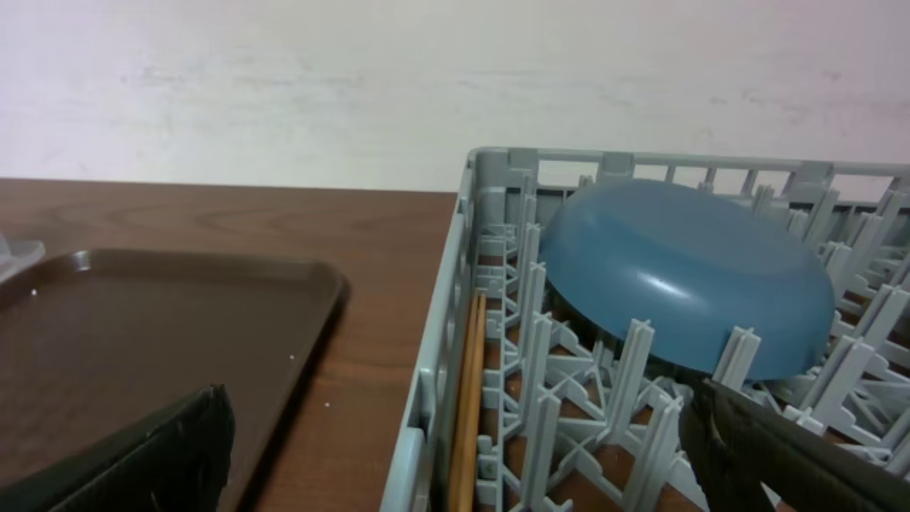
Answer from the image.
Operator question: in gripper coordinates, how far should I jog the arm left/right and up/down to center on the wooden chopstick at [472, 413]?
Right: 1.2 cm and down: 12.5 cm
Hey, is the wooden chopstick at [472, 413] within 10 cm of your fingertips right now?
No
